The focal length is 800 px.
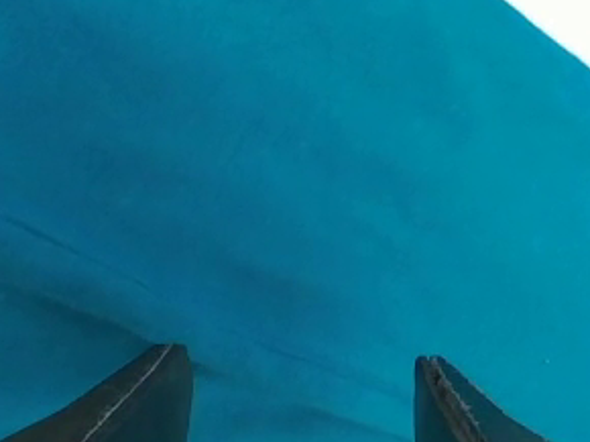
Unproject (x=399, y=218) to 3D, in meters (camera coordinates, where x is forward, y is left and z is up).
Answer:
(0.199, -0.026, 0.000)

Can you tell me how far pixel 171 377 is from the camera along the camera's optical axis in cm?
13.9

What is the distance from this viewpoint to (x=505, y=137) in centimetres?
20.4

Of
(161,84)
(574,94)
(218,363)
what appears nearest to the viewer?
(161,84)

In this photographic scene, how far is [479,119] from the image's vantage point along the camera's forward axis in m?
0.200

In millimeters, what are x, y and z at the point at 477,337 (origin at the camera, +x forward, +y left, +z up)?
(219, -51, -32)

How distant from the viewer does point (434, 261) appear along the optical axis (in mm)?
206

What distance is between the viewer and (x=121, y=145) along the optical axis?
0.553ft

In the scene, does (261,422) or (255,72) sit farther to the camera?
(261,422)

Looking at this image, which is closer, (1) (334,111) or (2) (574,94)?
(1) (334,111)

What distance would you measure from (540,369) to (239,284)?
100 mm

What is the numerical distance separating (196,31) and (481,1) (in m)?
0.070

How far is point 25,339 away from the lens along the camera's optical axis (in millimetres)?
171

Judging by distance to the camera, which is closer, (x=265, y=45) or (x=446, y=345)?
(x=265, y=45)

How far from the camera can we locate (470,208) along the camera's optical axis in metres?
0.206

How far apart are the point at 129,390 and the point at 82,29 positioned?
0.251ft

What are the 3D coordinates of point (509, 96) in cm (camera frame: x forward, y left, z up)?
(20.1, -5.4, 3.1)

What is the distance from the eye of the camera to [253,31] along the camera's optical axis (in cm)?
17.3

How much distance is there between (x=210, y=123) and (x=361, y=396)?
3.27 inches

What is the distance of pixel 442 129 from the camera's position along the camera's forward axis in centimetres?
19.7

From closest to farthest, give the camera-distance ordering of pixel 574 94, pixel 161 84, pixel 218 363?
1. pixel 161 84
2. pixel 218 363
3. pixel 574 94

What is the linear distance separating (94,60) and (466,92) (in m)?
0.088
